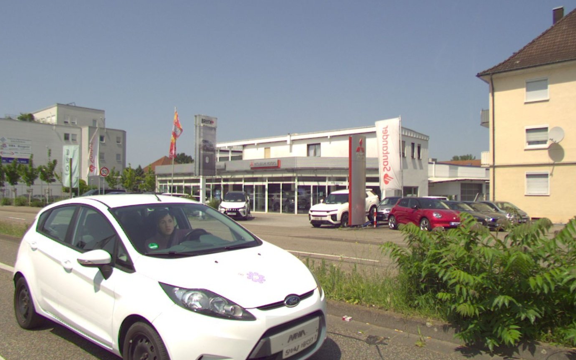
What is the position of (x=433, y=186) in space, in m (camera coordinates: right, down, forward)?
(15.20, 0.68, 44.33)

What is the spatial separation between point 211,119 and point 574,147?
71.6ft

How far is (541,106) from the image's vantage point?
26111mm

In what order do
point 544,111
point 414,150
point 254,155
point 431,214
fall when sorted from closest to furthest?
1. point 431,214
2. point 544,111
3. point 414,150
4. point 254,155

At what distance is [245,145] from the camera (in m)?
42.7

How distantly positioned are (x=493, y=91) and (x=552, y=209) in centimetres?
803

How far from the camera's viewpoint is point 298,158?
38.4 meters

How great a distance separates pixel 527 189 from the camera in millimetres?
26551

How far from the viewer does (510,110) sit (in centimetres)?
2719

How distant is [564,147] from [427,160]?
540 inches

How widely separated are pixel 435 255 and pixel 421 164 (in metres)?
27.1

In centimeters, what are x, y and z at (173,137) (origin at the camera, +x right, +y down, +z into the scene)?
(-750, -268, 2721)

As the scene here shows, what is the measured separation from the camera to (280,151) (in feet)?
131

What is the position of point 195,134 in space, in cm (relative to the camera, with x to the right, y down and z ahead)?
(-584, -281, 2632)

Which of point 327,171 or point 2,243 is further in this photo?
point 327,171

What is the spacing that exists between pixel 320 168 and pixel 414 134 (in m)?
9.89

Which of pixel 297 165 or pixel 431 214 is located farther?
pixel 297 165

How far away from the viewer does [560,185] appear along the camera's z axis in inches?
997

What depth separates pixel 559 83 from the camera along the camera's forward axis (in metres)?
25.5

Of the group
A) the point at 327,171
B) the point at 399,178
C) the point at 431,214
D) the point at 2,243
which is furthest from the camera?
the point at 327,171

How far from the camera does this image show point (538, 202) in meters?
26.1

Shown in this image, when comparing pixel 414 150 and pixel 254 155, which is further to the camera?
pixel 254 155

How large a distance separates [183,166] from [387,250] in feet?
127
